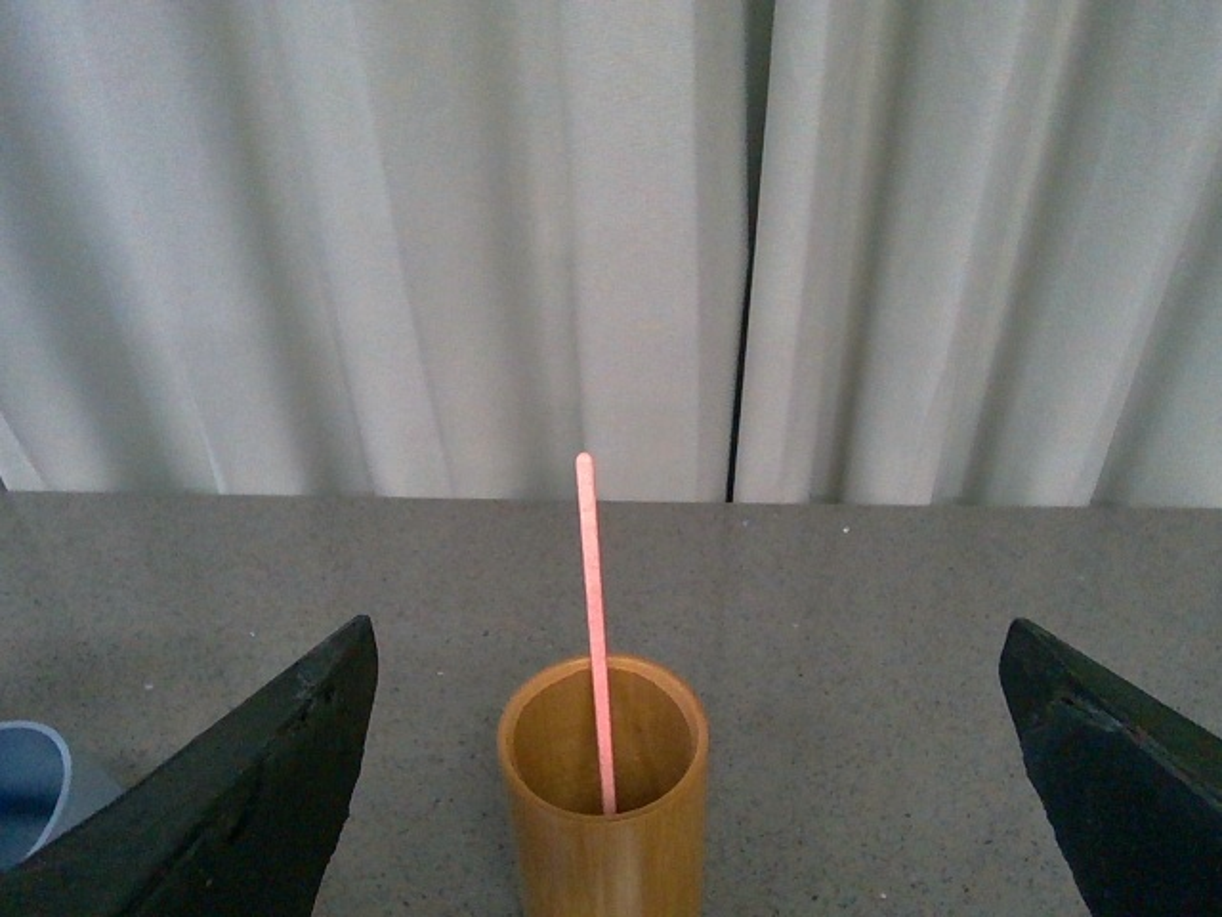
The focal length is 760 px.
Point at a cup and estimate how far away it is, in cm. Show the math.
Pixel: (634, 860)
Edge pixels: (506, 786), (705, 786)
Span in the image = 705 − 506 = 199 px
Actual span ≈ 7.1 cm
Depth = focal length × actual span ÷ span in the image = 760 × 7.1 ÷ 199 = 27.1 cm
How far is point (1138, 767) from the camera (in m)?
0.08
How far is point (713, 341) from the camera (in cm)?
58.8
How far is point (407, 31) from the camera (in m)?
0.48
